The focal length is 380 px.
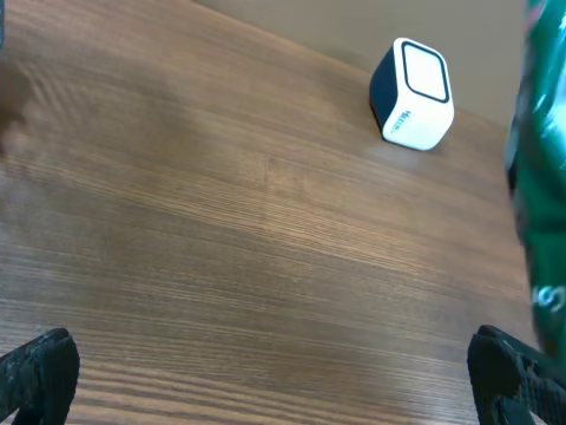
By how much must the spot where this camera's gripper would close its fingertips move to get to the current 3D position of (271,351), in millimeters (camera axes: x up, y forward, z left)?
(-61, 167, 5)

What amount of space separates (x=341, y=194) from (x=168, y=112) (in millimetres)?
191

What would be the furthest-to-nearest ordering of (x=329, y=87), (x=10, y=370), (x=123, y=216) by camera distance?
(x=329, y=87) > (x=123, y=216) > (x=10, y=370)

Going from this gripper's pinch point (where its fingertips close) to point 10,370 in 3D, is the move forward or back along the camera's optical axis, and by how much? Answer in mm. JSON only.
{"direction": "back", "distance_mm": 25}

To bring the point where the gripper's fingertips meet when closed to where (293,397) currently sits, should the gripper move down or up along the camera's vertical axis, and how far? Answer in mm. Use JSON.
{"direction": "down", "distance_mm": 86}

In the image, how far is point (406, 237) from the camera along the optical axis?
395 millimetres

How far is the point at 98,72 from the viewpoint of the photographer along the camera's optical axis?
0.365 metres

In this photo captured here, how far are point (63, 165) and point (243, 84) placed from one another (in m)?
0.235

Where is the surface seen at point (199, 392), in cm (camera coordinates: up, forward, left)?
(-10.8, 22.7, 5.0)

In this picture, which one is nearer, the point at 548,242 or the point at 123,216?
the point at 548,242

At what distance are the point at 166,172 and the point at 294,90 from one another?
236 millimetres

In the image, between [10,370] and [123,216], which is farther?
[123,216]

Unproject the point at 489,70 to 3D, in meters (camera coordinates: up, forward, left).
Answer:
(0.229, 0.619, -0.333)

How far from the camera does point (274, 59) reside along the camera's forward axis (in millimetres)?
519

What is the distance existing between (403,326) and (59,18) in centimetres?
45.5

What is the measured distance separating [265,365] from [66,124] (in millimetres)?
248

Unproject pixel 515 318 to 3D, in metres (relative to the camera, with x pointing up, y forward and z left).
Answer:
(-0.106, 0.385, -0.233)

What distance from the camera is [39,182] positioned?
0.883ft

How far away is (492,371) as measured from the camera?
0.084 metres

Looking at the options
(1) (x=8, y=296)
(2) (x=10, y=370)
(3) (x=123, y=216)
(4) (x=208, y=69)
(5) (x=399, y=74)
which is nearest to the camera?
(2) (x=10, y=370)

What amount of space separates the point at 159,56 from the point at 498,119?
589 mm

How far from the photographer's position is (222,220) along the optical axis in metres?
0.315

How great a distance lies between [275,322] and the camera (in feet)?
0.908

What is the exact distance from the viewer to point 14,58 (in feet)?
1.093

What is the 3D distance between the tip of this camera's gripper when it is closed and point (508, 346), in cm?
5.3

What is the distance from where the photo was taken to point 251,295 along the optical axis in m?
0.282

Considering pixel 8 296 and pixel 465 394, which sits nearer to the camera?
pixel 8 296
